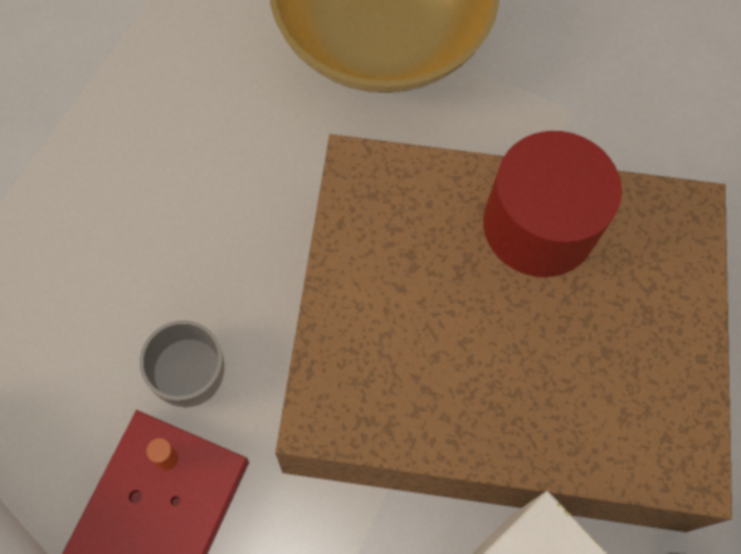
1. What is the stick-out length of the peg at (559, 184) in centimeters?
3.7
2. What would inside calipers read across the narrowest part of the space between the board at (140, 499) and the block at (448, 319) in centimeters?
1.4
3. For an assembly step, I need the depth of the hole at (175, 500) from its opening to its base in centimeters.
0.6
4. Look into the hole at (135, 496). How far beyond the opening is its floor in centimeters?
0.5
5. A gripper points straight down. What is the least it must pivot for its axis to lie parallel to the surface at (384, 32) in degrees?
90
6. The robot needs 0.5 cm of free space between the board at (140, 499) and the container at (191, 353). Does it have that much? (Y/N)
Y
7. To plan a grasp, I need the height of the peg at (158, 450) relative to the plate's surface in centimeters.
1.9
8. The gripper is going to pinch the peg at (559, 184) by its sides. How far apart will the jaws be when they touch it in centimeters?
4.7
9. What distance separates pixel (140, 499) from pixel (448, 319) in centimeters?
14.5
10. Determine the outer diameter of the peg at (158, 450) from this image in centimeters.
0.9
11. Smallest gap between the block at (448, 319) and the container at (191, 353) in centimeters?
3.1
